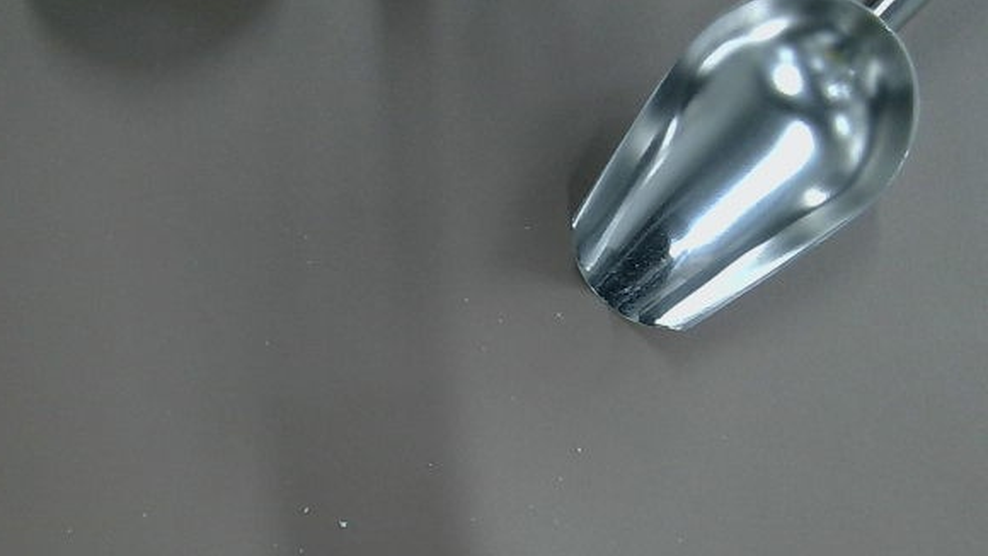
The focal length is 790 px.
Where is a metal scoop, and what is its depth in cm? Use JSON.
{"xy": [750, 161], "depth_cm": 33.1}
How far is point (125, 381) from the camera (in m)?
0.390
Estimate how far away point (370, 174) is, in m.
0.373
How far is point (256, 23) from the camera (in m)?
0.377
